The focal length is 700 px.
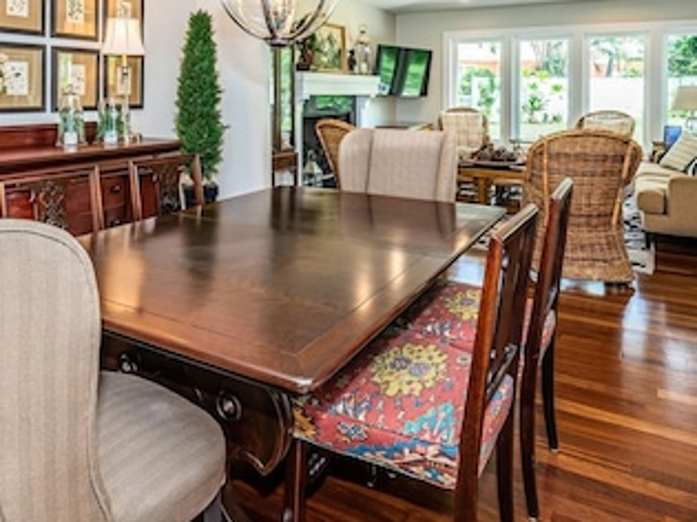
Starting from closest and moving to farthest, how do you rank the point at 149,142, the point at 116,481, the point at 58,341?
the point at 58,341, the point at 116,481, the point at 149,142

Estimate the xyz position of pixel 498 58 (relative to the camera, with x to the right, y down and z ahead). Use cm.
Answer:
(200, -275, 989)

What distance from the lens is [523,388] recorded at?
2.16m

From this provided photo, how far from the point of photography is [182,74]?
15.9 feet

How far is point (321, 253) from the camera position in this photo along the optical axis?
6.52ft

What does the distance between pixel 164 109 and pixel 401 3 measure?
5352mm

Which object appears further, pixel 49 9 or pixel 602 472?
pixel 49 9

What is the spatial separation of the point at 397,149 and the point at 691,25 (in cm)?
706

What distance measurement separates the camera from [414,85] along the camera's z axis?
32.5 feet

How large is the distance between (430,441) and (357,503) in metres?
0.70

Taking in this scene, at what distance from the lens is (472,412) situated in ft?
4.75

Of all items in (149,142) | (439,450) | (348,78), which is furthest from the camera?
(348,78)

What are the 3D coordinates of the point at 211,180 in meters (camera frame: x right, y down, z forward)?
(-1.01, -0.59, 5.08)

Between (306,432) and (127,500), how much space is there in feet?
1.70

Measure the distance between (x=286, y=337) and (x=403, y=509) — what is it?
3.37 ft

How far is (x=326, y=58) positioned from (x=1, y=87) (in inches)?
189

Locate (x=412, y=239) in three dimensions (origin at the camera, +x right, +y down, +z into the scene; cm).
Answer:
(19, -6, 219)

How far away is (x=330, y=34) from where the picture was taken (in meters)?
8.15

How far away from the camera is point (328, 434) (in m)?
1.60

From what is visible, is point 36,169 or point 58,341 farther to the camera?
point 36,169

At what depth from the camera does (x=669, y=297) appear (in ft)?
14.5

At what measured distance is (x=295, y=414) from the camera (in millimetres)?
1633

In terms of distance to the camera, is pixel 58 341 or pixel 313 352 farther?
pixel 313 352
